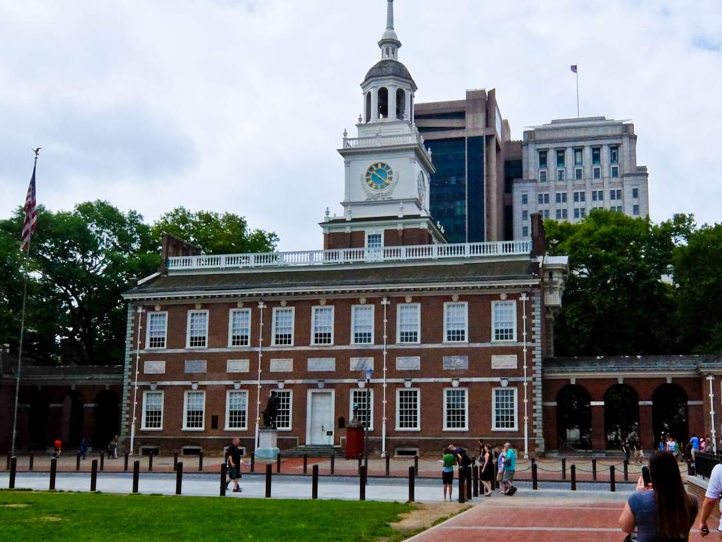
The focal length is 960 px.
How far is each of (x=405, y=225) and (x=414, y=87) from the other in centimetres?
1007

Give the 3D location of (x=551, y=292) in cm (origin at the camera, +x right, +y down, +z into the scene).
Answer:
(988, 110, 4937)

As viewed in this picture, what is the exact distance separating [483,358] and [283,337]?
1032 cm

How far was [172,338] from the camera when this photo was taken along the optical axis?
50.1 metres

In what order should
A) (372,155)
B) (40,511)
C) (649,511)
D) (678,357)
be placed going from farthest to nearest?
(372,155), (678,357), (40,511), (649,511)

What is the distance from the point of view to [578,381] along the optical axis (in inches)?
1776

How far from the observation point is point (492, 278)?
45.3 m

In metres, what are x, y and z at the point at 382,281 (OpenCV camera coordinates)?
(1.08, 0.52, 47.18)

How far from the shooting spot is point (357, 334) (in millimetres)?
47594

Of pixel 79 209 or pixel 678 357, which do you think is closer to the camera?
pixel 678 357

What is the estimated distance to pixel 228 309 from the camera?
49.6 meters

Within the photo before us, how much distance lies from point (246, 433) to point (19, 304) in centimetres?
1540

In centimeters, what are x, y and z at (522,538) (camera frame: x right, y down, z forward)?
(272, 451, 1615)

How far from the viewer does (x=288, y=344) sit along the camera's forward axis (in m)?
48.4

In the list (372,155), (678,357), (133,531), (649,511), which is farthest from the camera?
(372,155)

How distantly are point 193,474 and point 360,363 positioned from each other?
1475 cm

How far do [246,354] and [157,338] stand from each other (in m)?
5.31

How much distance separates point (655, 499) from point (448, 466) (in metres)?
17.8

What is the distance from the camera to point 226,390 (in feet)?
159

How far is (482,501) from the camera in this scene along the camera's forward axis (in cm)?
2403

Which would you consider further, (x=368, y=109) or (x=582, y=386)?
(x=368, y=109)

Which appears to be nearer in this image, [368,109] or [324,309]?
[324,309]

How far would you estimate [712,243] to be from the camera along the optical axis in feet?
178
